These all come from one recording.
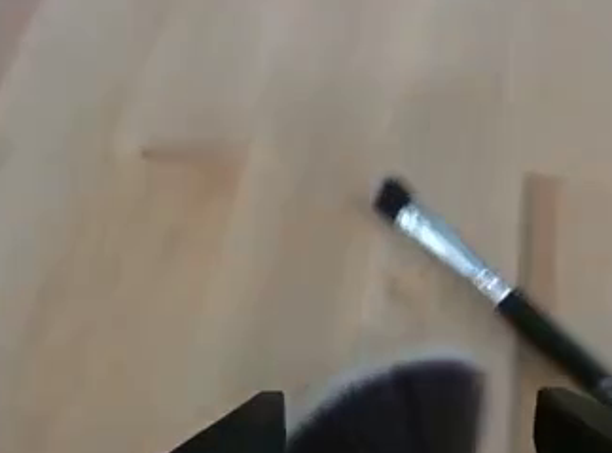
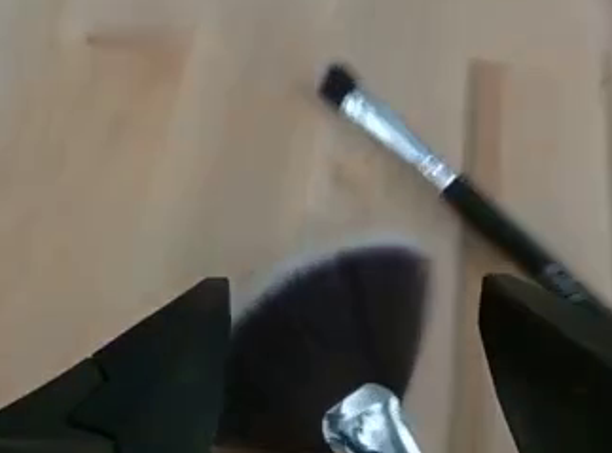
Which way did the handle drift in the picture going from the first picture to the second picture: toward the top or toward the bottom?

Toward the top.

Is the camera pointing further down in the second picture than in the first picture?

Yes.

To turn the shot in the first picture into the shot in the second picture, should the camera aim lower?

Yes.

